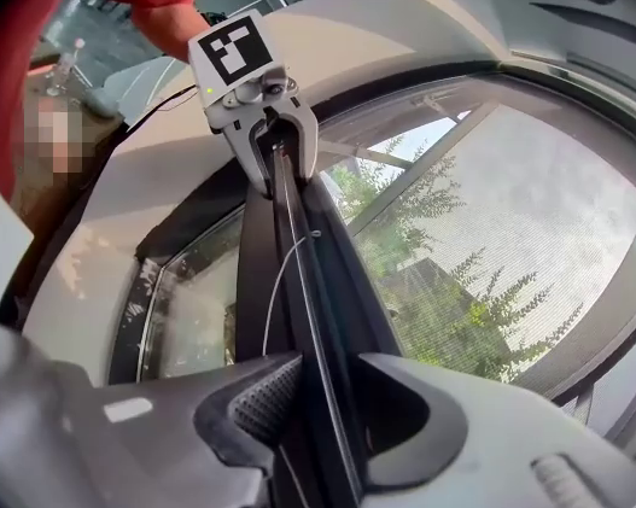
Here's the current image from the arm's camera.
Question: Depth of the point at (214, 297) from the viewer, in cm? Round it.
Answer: 58 centimeters

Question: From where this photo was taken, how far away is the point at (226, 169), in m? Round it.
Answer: 0.43 meters

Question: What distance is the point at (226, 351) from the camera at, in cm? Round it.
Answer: 43 centimeters

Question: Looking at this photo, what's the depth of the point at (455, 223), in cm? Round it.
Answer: 40 centimeters

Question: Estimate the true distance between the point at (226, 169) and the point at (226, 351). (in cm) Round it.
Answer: 48 centimeters

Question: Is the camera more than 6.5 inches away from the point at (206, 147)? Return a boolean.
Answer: true

